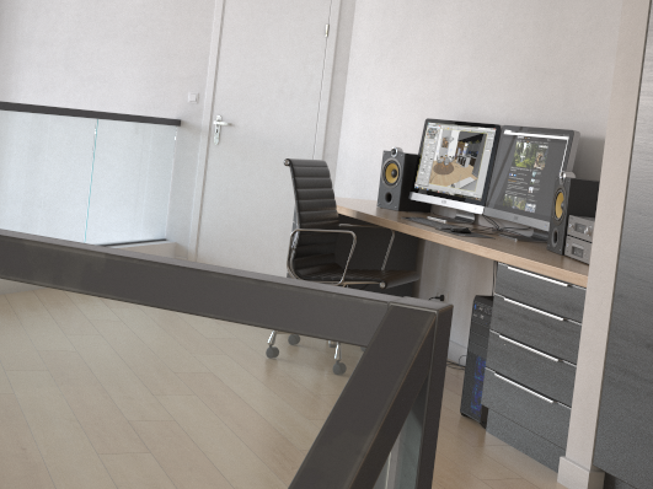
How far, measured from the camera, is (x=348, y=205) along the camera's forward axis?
19.9ft

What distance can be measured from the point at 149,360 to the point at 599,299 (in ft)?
9.17

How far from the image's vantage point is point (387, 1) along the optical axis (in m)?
6.98

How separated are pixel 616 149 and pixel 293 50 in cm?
425

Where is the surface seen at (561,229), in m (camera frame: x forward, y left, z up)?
(4.56, -0.99, 0.06)

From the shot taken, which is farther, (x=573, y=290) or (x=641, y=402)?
(x=573, y=290)

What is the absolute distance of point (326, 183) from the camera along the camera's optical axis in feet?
18.8

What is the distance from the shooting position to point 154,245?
25.7ft

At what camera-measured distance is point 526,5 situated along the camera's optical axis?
5.43 m

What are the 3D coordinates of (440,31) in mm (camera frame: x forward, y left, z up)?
(6277, -667, 1245)

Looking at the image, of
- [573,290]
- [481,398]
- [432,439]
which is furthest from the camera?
[481,398]

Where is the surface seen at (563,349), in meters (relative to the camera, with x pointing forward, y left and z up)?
(3.97, -0.87, -0.38)

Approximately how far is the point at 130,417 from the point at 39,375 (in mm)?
129

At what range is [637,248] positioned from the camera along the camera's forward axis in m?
3.61

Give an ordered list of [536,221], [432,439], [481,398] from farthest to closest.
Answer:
[536,221]
[481,398]
[432,439]

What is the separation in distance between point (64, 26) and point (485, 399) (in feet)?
17.3

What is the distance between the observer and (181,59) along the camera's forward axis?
26.3ft

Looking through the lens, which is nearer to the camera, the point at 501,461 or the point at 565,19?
the point at 501,461

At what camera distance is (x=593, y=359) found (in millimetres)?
3800

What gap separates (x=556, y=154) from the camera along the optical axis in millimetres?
4843

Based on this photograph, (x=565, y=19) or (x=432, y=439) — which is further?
(x=565, y=19)

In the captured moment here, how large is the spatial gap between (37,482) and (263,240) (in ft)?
21.5

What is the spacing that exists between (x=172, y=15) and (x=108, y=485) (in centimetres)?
709
